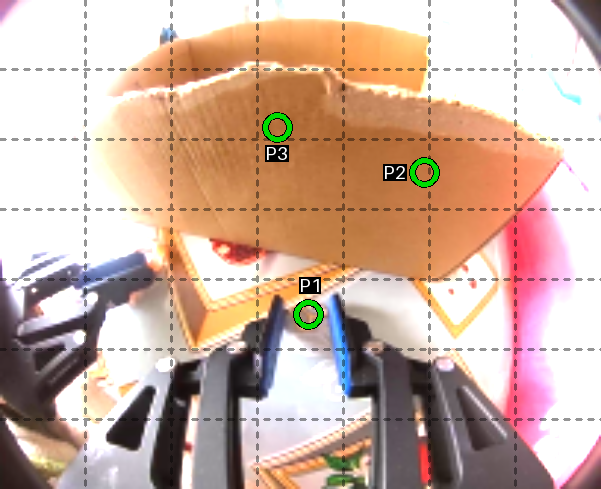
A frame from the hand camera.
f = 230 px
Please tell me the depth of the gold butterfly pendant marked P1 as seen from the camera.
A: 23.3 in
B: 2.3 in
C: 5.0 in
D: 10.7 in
C
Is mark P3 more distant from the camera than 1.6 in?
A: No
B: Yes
B
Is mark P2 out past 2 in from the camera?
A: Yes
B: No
A
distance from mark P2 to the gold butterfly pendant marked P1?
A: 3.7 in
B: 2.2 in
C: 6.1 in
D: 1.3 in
A
